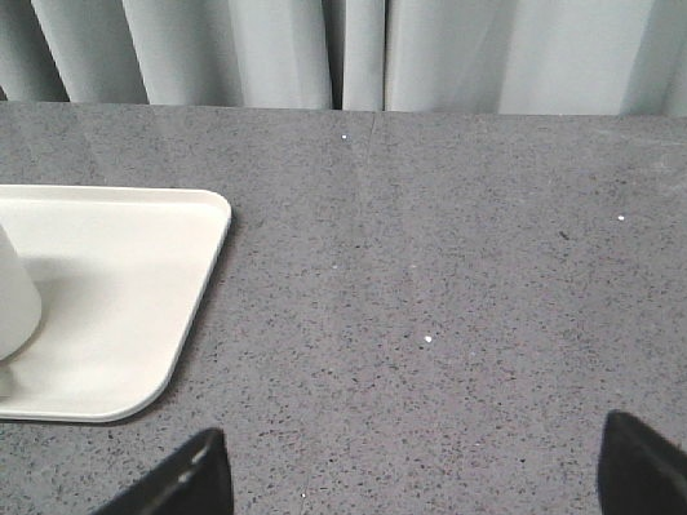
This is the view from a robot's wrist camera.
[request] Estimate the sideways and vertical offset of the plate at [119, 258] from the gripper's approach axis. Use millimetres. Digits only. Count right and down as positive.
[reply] [-222, 71]
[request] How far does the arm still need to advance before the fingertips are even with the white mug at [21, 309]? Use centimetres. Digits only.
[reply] 27.7
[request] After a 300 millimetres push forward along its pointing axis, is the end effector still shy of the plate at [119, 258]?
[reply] yes
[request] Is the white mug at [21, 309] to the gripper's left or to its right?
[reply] left
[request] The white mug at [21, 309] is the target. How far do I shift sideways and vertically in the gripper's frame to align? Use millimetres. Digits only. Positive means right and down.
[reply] [-251, 80]
